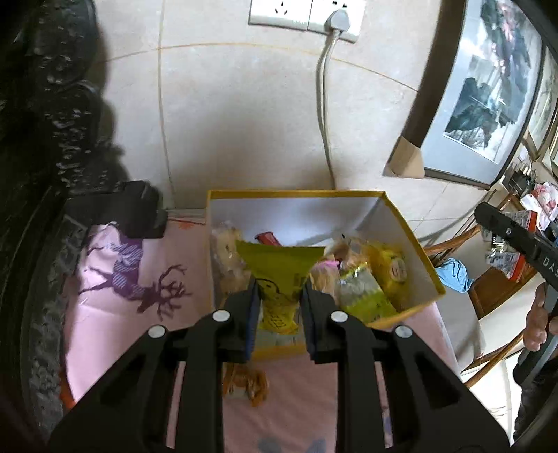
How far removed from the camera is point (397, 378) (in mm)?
48

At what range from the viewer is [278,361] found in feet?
0.859

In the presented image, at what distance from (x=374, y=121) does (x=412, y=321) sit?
0.397m

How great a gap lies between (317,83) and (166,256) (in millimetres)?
397

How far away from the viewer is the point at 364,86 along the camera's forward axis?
11.83 inches

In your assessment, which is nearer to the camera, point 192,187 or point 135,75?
point 135,75

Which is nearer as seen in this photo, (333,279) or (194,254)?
(333,279)

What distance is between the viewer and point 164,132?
30.7 centimetres

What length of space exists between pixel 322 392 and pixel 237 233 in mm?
273

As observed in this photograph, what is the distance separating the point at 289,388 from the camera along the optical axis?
23.5cm

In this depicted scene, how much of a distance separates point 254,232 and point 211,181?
0.437 feet

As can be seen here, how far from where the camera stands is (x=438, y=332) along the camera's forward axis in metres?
0.303

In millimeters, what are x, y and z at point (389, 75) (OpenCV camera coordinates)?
(201, -267, 284)

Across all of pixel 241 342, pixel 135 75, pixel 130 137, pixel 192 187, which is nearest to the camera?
pixel 241 342

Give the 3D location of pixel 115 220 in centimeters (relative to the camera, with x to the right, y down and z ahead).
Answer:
(-30.2, -0.3, 31.4)

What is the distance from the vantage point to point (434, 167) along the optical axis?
0.429m

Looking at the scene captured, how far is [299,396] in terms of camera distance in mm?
226

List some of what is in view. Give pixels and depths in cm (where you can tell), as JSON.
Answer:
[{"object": "yellow box", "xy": [412, 251], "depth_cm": 31.0}, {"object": "yellow packet", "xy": [279, 275]}]
